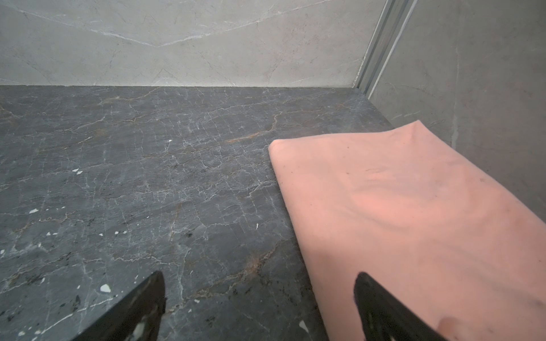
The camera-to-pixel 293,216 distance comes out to 19.0 cm.
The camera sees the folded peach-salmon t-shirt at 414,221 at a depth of 19.1 cm.
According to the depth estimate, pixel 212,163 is 25.2 cm from the camera.
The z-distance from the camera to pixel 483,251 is 17.4 cm.
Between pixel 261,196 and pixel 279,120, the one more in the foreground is pixel 261,196.
